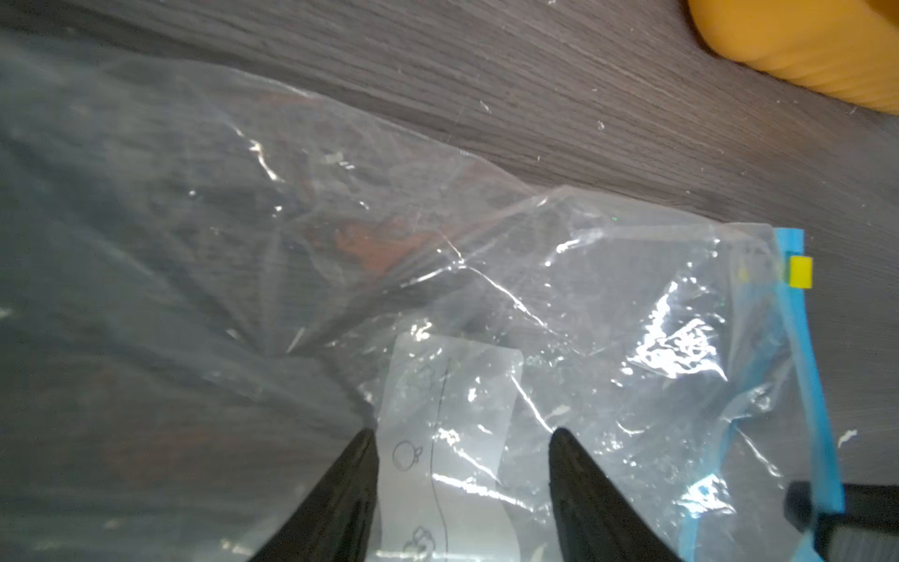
Based on this wrist cam shot, is the yellow tray near 825,43 left of where the TCP is now? Nope.
How much more must the gripper move forward for its fingers to be level with the yellow tray near 825,43? 11.3 cm.
Going by the picture from the wrist, should the gripper shift up or shift down to point at the yellow tray near 825,43? Up.
